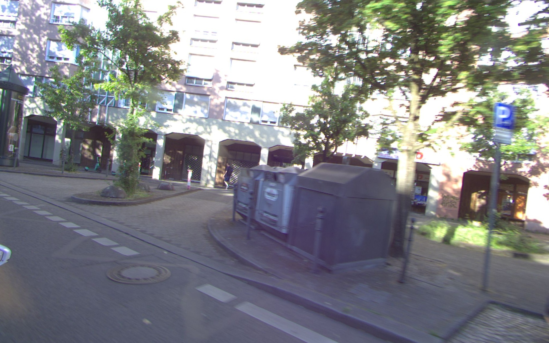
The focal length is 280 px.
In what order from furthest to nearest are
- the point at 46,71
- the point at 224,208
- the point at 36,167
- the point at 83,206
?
the point at 46,71 → the point at 36,167 → the point at 224,208 → the point at 83,206

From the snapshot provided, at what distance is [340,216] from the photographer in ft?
15.0

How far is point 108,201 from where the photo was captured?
877cm

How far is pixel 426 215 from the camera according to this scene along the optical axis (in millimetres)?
19058

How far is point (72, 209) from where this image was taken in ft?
25.0

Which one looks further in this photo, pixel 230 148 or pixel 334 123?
pixel 230 148

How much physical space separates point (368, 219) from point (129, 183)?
8678 mm

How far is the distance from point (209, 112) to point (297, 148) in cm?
885

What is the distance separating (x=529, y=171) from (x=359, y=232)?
61.9 ft

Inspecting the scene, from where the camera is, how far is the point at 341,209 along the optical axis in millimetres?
4577

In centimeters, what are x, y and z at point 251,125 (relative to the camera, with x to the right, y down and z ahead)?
(-171, -358, 1974)

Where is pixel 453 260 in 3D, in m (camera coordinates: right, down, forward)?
(4.33, 1.91, 6.89)

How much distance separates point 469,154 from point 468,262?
11.1 meters

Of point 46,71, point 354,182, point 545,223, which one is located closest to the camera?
point 354,182

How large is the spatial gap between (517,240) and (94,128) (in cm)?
2751

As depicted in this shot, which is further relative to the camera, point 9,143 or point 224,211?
point 9,143

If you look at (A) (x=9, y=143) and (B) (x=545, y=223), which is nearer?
(A) (x=9, y=143)

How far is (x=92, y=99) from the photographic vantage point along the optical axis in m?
17.2

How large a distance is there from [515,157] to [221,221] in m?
15.6

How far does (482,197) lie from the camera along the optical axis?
816 inches

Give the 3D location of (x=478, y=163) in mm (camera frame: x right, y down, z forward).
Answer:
(13297, -982, 18476)

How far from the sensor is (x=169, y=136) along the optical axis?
20801mm

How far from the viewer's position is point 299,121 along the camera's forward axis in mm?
13538
